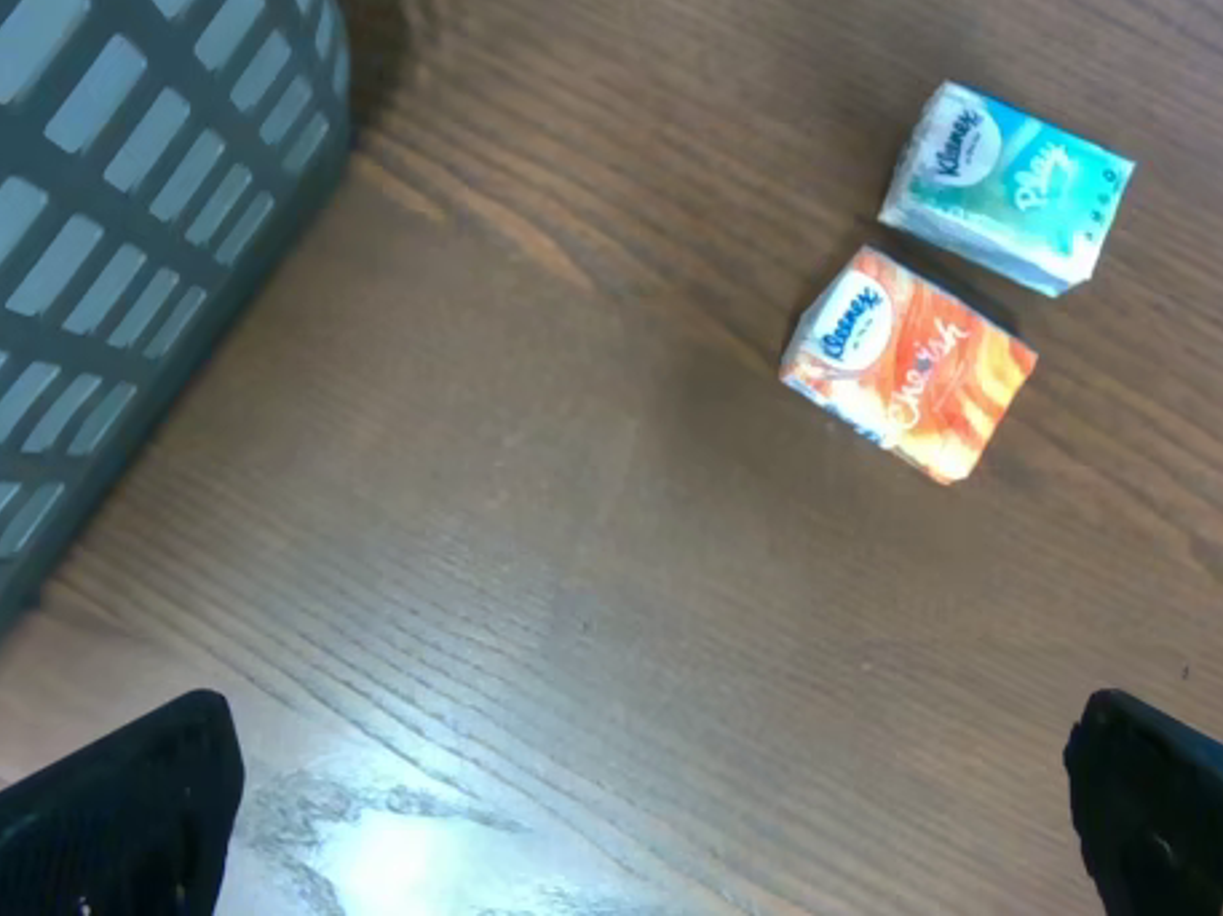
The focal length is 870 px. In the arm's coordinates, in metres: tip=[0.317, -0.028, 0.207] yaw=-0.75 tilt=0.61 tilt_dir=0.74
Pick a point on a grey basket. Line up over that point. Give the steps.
Grey basket: pixel (65, 113)
Spot straight below the gripper: (608, 624)
Offset right in the image ~ -0.116 m
Offset up in the image ~ 0.111 m
Image right, in the arm's axes = (cos(yaw), sin(yaw)) = (cos(-0.75), sin(-0.75)) = (0.732, -0.682)
Image up, in the arm's axes = (-sin(yaw), cos(yaw)) = (0.682, 0.732)
Move = offset right * image right + offset up * image up = -0.116 * (0.732, -0.682) + 0.111 * (0.682, 0.732) = (-0.009, 0.160) m
New position = tip + move = (0.317, -0.028) + (-0.009, 0.160) = (0.308, 0.132) m
Length of the move = sqrt((-0.009)**2 + 0.160**2) = 0.160 m
Lined up before the move (within 0.02 m)? 0.160 >= 0.02, so no
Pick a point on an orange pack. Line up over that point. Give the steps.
Orange pack: pixel (897, 357)
Spot straight below the gripper: (608, 624)
Offset right in the image ~ 0.097 m
Offset up in the image ~ 0.092 m
Image right, in the arm's axes = (cos(yaw), sin(yaw)) = (cos(-0.75), sin(-0.75)) = (0.732, -0.682)
Image up, in the arm's axes = (-sin(yaw), cos(yaw)) = (0.682, 0.732)
Move = offset right * image right + offset up * image up = 0.097 * (0.732, -0.682) + 0.092 * (0.682, 0.732) = (0.134, 0.001) m
New position = tip + move = (0.317, -0.028) + (0.134, 0.001) = (0.451, -0.027) m
Length of the move = sqrt(0.134**2 + 0.001**2) = 0.134 m
Lined up before the move (within 0.02 m)? 0.134 >= 0.02, so no
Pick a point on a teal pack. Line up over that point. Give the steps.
Teal pack: pixel (1004, 191)
Spot straight below the gripper: (608, 624)
Offset right in the image ~ 0.137 m
Offset up in the image ~ 0.152 m
Image right, in the arm's axes = (cos(yaw), sin(yaw)) = (cos(-0.75), sin(-0.75)) = (0.732, -0.682)
Image up, in the arm's axes = (-sin(yaw), cos(yaw)) = (0.682, 0.732)
Move = offset right * image right + offset up * image up = 0.137 * (0.732, -0.682) + 0.152 * (0.682, 0.732) = (0.204, 0.018) m
New position = tip + move = (0.317, -0.028) + (0.204, 0.018) = (0.521, -0.010) m
Length of the move = sqrt(0.204**2 + 0.018**2) = 0.205 m
Lined up before the move (within 0.02 m)? 0.205 >= 0.02, so no
